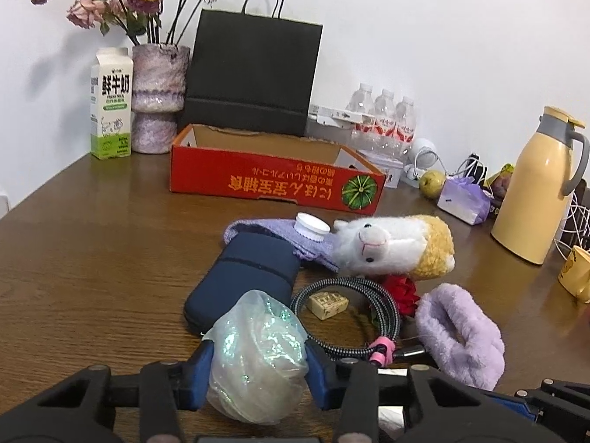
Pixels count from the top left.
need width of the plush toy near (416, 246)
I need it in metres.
0.048 m

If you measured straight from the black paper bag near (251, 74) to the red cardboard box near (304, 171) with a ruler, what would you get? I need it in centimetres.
29.0 cm

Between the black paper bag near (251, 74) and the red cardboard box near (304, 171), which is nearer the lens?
the red cardboard box

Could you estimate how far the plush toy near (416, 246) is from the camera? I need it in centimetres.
25.4 cm

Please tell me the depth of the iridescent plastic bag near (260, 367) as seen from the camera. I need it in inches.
5.2 in

